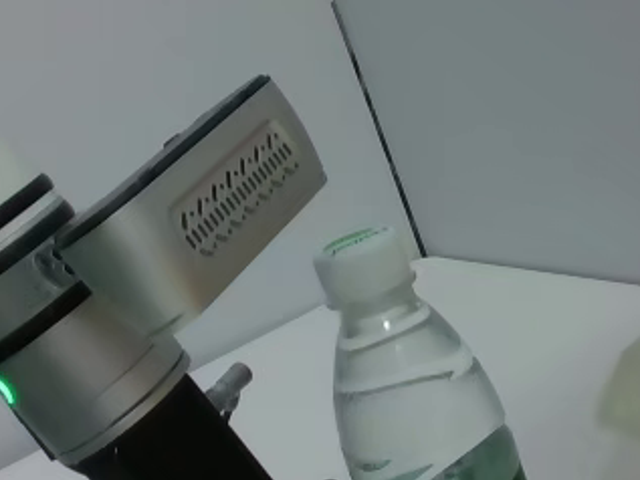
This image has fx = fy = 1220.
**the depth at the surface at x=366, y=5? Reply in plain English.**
That's 0.948 m.

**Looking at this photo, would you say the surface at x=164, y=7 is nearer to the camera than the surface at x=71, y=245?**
no

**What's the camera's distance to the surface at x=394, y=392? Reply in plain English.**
It's 0.423 m away.

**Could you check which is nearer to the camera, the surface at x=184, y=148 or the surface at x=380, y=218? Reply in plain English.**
Closer: the surface at x=184, y=148

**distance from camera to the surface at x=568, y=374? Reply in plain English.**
0.706 m or so.

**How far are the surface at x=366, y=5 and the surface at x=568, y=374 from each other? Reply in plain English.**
Roughly 0.371 m in a straight line.

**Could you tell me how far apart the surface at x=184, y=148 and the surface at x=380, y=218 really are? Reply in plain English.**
0.660 m

